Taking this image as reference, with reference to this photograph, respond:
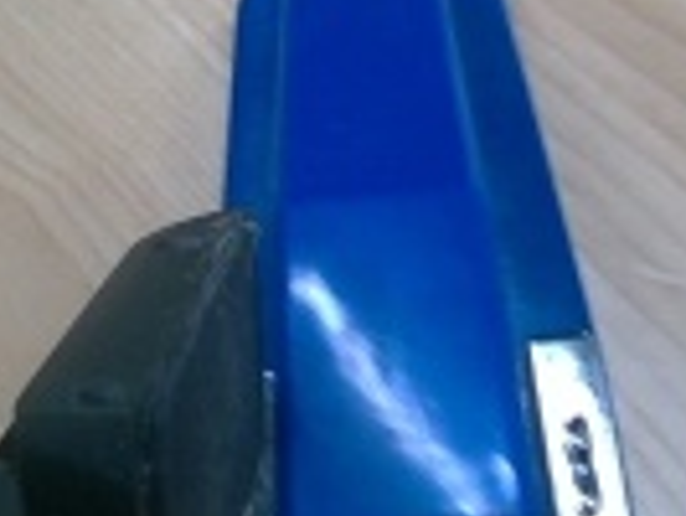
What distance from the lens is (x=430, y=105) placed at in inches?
5.47

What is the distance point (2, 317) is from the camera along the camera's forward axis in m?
0.188

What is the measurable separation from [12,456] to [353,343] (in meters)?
0.052

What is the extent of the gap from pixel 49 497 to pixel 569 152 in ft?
0.452

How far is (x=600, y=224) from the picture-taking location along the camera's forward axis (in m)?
0.183

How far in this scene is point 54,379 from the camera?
7.5 centimetres

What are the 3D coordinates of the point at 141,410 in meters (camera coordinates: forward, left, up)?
(0.071, 0.012, -0.009)

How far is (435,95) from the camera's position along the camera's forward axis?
5.52 inches

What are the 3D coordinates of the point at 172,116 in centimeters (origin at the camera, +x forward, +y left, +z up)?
(20.6, 3.0, 2.6)

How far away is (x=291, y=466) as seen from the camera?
0.384 feet

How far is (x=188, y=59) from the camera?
21.2 cm

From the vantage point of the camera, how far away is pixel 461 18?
193mm

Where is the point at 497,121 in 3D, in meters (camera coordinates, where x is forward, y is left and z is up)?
(0.180, -0.025, 0.022)

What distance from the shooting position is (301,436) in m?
0.117
